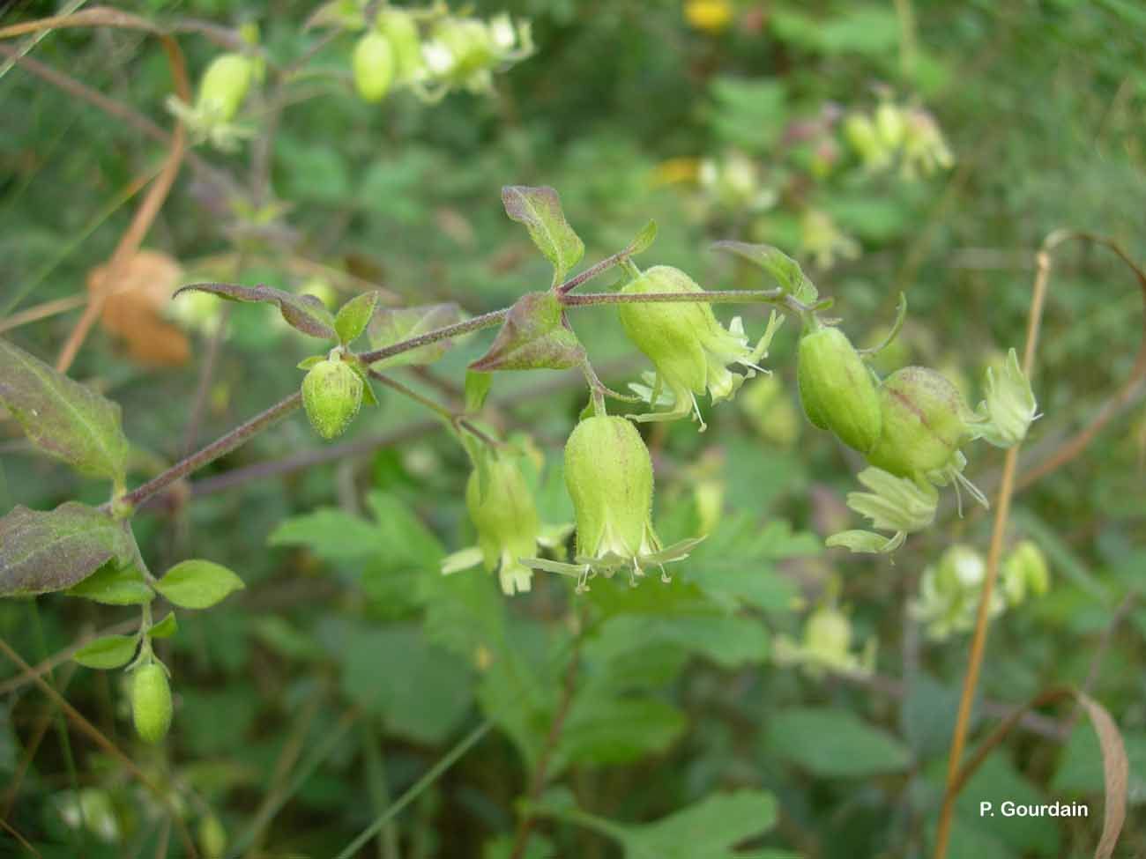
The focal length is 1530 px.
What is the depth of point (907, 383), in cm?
13.7
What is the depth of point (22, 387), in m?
0.144
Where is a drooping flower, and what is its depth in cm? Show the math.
Pixel: (688, 344)
Edges: (633, 279), (730, 397)
Apparent span = √((730 − 633)² + (397 − 279)²) = 153 px
Actual span ≈ 1.4 cm
Depth = focal length × actual span / apparent span = 1530 × 1.4 / 153 = 14.0 cm
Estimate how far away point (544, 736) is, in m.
0.199
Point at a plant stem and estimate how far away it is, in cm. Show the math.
Pixel: (676, 297)
Edges: (561, 299), (784, 294)
Apparent span = √((784 − 561)² + (299 − 294)²) = 223 px
Actual span ≈ 1.9 cm
Depth = focal length × actual span / apparent span = 1530 × 1.9 / 223 = 13.0 cm
